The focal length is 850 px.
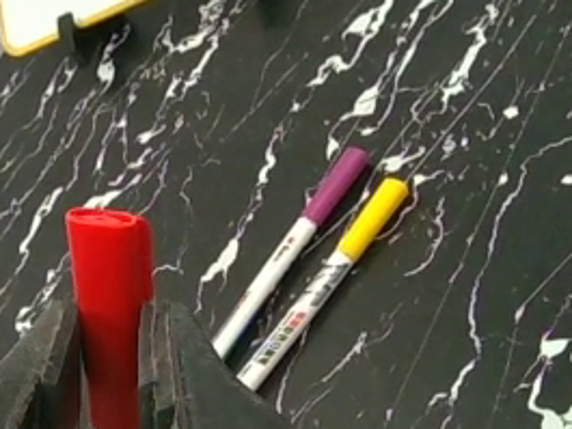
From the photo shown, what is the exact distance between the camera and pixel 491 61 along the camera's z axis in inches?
16.47

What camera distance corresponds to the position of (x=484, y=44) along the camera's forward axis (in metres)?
0.427

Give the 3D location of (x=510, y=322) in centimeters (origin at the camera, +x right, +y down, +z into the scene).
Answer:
(8.4, 4.1, 33.8)

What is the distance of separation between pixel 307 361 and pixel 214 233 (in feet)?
0.346

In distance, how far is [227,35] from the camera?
21.78 inches

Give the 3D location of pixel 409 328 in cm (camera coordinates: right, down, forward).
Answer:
(4.9, 4.7, 35.9)

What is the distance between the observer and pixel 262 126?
0.482m

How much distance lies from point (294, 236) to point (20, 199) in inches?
10.24

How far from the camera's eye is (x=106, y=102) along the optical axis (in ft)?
1.935

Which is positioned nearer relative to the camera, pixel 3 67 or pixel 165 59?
pixel 165 59

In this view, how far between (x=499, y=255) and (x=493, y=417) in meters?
0.069

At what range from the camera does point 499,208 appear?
14.56 inches

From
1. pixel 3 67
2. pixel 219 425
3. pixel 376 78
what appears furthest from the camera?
pixel 3 67

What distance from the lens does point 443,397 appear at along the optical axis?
1.096 ft

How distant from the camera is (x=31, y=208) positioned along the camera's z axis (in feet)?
1.870

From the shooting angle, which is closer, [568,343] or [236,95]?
[568,343]

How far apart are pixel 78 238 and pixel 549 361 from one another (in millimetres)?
230

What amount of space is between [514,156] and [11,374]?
1.025 feet

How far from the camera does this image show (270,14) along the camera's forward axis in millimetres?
539

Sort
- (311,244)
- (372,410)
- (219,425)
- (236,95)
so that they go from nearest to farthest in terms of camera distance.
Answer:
1. (219,425)
2. (372,410)
3. (311,244)
4. (236,95)

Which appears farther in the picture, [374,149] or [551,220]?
[374,149]

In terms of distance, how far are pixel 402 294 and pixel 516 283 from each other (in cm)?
4.8

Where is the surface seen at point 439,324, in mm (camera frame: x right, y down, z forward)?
(60, 44, 353)
